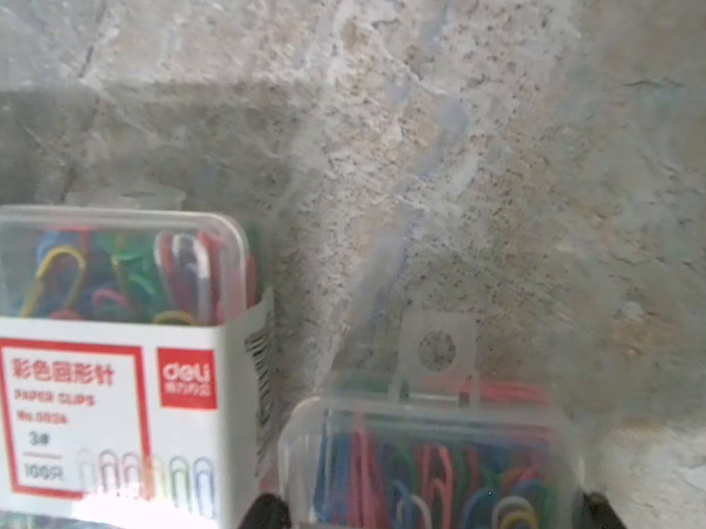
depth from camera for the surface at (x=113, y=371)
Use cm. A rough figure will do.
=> approximately 10 cm
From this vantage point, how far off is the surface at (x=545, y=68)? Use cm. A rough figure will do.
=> approximately 9 cm
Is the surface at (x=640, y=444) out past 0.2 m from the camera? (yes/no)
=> no
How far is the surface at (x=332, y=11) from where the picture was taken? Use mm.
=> approximately 101 mm
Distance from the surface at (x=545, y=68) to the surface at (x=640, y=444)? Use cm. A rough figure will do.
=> approximately 7 cm
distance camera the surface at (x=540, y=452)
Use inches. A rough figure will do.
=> approximately 4 in
